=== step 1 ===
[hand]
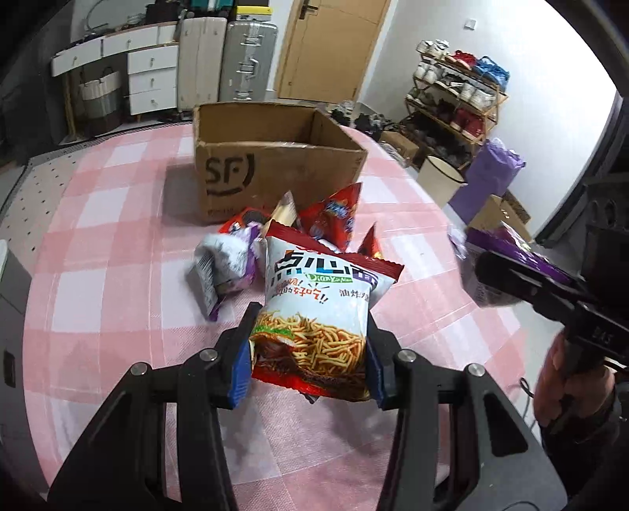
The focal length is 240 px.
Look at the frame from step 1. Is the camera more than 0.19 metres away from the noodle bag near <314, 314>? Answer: No.
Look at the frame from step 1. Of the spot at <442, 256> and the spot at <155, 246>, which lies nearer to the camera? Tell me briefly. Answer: The spot at <155, 246> is in front.
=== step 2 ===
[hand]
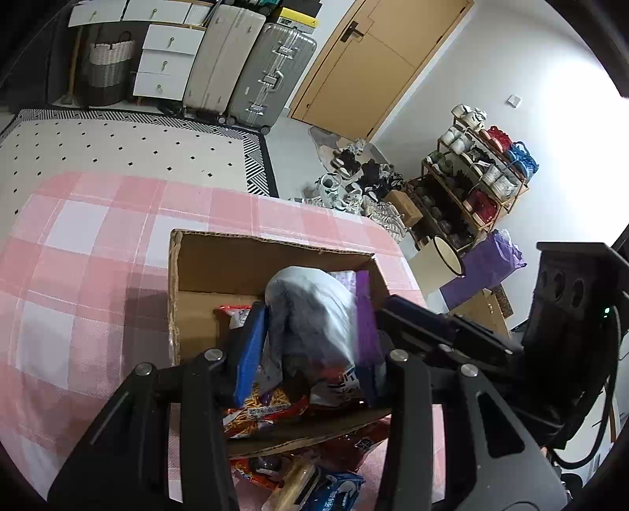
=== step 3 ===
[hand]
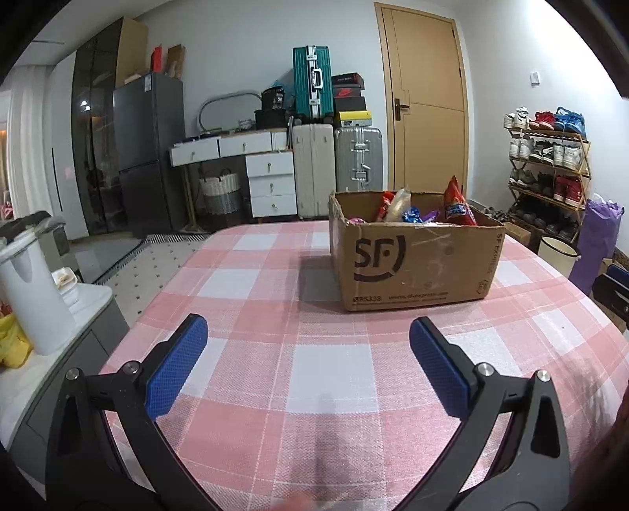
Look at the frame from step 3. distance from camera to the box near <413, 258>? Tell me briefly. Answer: The box near <413, 258> sits about 0.26 metres away.
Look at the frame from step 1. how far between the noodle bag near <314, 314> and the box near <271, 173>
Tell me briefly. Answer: approx 0.24 metres
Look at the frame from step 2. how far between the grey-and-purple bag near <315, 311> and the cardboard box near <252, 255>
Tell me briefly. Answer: About 0.15 metres, straight-line.
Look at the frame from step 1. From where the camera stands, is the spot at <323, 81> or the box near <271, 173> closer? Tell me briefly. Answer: The box near <271, 173> is the nearer one.
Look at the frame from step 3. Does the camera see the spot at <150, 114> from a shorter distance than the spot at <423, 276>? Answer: No.
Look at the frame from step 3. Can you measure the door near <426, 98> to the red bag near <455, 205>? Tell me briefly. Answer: They're about 3.04 metres apart.
